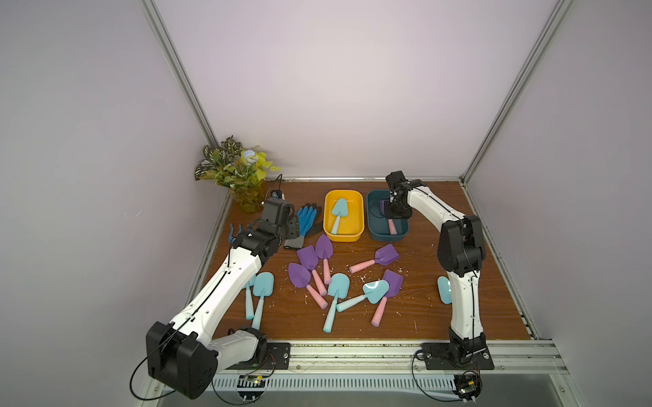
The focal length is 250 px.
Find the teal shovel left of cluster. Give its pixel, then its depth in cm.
(341, 208), 110.5 cm
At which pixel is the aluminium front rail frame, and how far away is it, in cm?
(331, 374), 72.6 cm
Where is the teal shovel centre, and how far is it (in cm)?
(337, 289), 88.1 cm
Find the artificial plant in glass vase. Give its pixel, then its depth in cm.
(244, 170), 99.7 cm
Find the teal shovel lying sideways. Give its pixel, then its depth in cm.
(374, 290), 87.6 cm
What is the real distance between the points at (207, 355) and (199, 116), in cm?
86.9
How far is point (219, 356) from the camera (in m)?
0.48
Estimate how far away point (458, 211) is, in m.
0.62
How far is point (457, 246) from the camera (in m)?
0.58
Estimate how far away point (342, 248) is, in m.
0.99
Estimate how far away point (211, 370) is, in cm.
43.7
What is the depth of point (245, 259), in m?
0.51
